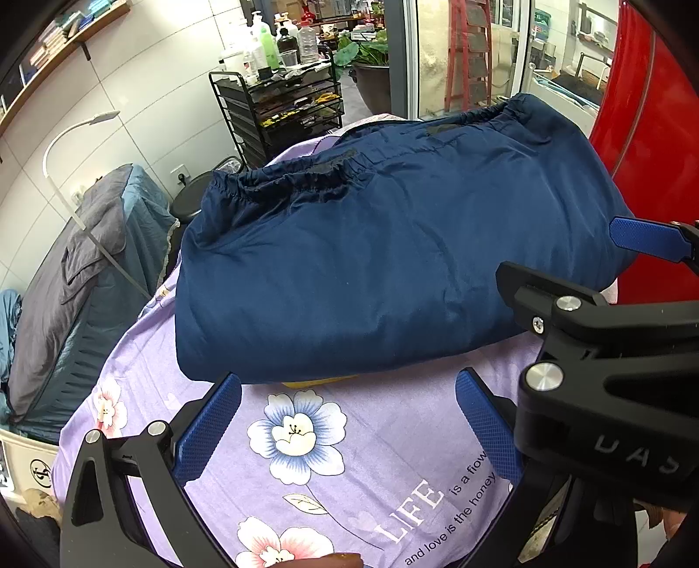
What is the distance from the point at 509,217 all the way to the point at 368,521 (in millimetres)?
394

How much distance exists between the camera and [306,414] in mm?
336

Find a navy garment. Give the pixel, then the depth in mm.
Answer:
(385, 261), 236 mm

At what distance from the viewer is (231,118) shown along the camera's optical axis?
961 mm

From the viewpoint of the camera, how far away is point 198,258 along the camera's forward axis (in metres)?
0.275

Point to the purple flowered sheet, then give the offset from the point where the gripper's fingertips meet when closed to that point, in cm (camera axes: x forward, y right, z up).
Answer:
[371,458], offset (16.5, 2.8, -17.4)

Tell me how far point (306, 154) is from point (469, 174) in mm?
341

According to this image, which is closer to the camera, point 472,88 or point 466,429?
point 466,429

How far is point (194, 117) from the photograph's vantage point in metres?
0.991

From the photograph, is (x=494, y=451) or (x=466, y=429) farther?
(x=466, y=429)

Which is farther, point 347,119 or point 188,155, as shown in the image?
point 347,119

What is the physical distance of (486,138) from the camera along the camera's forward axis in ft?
0.867

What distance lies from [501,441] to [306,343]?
178mm

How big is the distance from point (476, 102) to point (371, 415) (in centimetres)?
270.9

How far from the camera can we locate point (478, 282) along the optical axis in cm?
20.8

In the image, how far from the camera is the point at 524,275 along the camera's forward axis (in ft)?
0.260

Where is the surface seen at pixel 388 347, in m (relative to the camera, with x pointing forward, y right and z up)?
(0.214, 0.031, -0.043)

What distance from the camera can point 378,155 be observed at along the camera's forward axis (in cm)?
29.7

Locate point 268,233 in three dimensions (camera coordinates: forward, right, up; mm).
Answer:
(284, -91, 69)
